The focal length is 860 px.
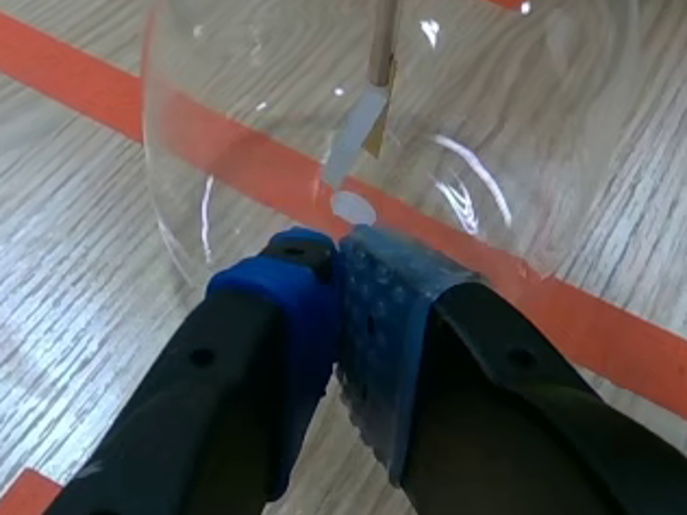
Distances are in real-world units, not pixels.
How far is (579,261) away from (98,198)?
0.12 meters

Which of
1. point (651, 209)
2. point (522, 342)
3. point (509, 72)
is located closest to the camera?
point (522, 342)

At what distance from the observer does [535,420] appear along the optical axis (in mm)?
83

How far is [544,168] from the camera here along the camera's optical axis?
0.742 feet

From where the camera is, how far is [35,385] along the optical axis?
0.17m

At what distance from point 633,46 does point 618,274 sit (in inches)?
3.45

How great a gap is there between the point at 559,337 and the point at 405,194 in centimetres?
5.1

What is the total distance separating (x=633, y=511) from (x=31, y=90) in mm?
200

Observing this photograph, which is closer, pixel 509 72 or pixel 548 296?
pixel 548 296

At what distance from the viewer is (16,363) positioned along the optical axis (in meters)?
0.18

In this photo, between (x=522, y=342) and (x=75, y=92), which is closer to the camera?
(x=522, y=342)

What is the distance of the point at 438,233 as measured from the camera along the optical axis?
0.685 feet

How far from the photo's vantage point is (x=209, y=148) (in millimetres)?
213

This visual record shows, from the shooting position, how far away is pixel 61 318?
0.18 m

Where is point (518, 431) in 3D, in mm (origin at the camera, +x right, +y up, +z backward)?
(17, -17, -85)

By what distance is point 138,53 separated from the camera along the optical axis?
24.0 centimetres

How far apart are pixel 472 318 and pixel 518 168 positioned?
13.4cm

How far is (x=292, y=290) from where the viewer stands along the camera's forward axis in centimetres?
10.7

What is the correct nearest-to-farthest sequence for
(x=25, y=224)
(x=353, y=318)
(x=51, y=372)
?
(x=353, y=318)
(x=51, y=372)
(x=25, y=224)

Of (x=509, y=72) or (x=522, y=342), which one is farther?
(x=509, y=72)

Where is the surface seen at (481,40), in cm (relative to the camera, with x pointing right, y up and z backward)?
(4.1, 6.5, -25.7)

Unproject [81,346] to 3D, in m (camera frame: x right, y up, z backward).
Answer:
(-0.056, -0.019, -0.180)

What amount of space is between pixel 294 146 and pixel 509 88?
6.8cm
